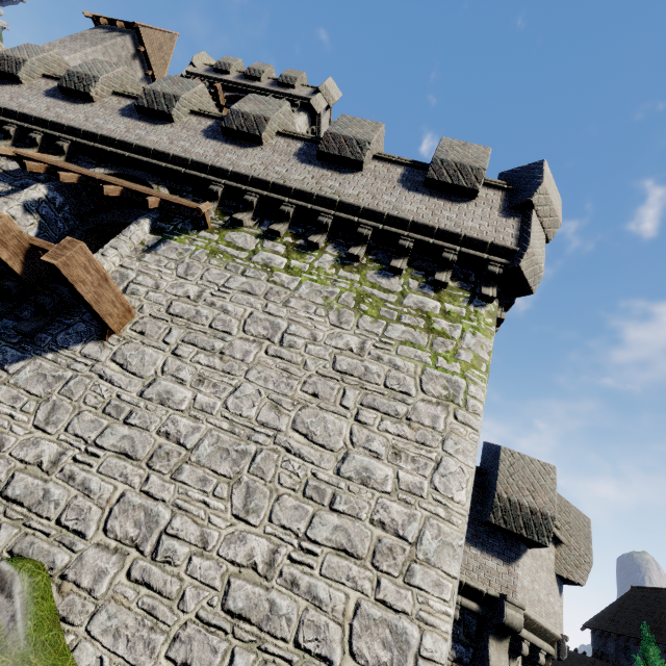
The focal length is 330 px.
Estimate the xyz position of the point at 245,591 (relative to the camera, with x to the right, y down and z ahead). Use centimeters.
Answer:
(-110, 323, 416)

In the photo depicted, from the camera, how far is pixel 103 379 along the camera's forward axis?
5.71 metres

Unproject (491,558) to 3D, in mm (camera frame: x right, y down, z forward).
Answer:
(3613, 5130, 7582)

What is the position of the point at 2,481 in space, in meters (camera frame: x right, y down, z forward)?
(-4.71, 2.12, 4.75)

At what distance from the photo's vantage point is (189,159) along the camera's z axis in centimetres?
882

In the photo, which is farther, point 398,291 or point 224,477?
point 398,291

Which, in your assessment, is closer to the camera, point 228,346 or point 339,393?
point 339,393

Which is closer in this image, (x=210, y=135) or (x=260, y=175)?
(x=260, y=175)

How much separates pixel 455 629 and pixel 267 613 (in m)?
5.52

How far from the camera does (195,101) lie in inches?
412

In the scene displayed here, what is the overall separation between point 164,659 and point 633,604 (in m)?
54.2

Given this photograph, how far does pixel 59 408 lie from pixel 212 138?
8.05 m

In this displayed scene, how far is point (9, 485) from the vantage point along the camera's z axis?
4.72m

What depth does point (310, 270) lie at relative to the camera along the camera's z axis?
24.3 ft

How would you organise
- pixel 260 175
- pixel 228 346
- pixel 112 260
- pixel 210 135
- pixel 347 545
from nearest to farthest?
pixel 347 545 < pixel 228 346 < pixel 112 260 < pixel 260 175 < pixel 210 135

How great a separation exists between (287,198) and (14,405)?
21.9 ft

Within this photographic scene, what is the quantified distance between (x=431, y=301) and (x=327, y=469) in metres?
4.03

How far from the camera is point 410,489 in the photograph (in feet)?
16.1

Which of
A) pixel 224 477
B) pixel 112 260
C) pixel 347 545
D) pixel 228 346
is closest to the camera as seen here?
pixel 347 545

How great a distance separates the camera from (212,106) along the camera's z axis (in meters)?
11.2

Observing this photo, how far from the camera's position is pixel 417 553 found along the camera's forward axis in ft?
14.7

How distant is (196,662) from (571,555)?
10.0m

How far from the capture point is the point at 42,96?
1066cm
